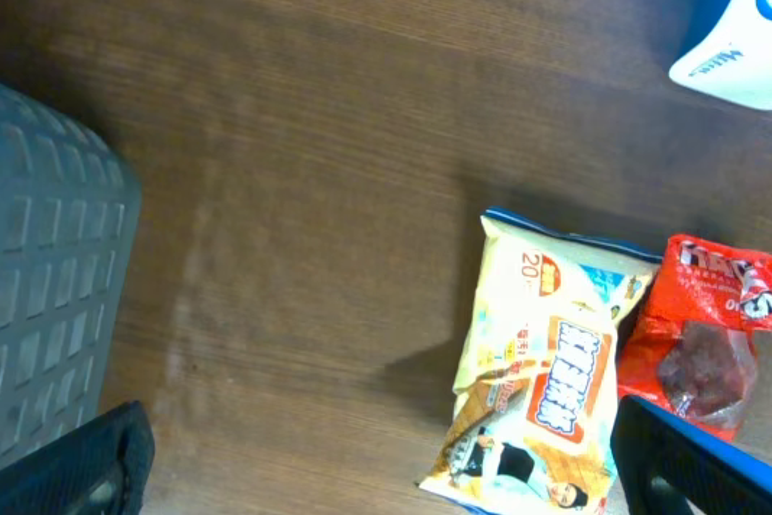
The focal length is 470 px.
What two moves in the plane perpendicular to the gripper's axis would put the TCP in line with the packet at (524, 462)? 9.3 centimeters right, 18.8 centimeters down.
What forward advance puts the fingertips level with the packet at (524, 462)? Approximately 15.1 centimeters.
